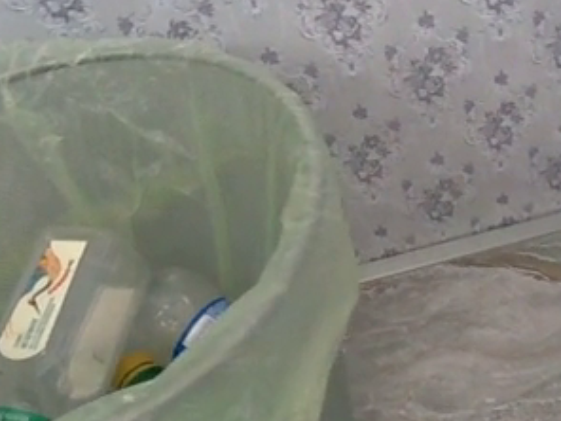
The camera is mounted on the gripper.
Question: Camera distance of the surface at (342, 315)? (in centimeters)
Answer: 30.3 cm

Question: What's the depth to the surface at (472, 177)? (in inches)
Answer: 25.2 in

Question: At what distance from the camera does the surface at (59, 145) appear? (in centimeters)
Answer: 45.3 cm

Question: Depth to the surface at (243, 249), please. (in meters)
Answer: 0.497 m

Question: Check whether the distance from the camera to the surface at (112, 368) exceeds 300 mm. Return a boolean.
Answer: True

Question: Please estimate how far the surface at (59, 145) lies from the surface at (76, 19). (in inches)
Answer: 4.0 in

